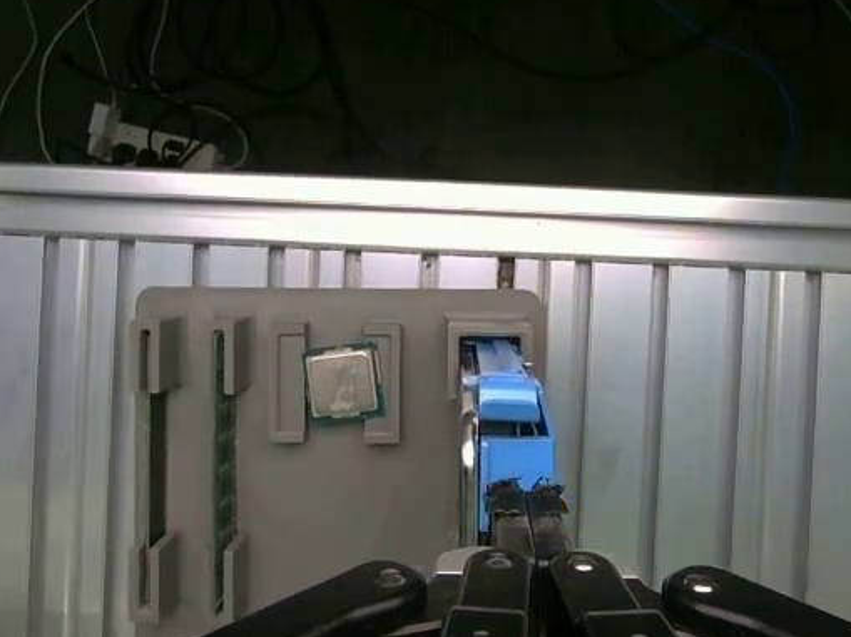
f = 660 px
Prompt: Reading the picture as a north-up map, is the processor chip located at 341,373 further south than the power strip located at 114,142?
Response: Yes.

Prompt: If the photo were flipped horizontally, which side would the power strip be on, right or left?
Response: Right.

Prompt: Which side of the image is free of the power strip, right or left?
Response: Right.

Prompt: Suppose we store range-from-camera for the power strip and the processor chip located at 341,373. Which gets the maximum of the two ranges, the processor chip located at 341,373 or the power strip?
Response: The power strip.

